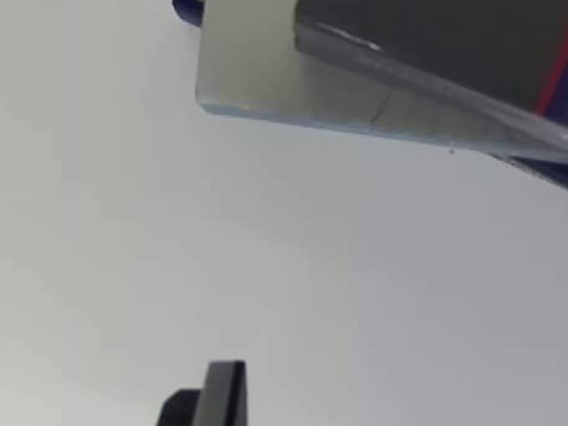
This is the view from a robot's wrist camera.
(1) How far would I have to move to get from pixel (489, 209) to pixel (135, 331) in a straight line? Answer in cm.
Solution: about 10.9cm
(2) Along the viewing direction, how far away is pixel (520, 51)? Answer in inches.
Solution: about 5.5in
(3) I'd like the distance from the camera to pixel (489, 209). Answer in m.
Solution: about 0.239m
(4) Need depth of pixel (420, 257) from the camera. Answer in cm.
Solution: about 24.1cm
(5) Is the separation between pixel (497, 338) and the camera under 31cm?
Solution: yes
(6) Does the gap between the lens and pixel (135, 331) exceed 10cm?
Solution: yes
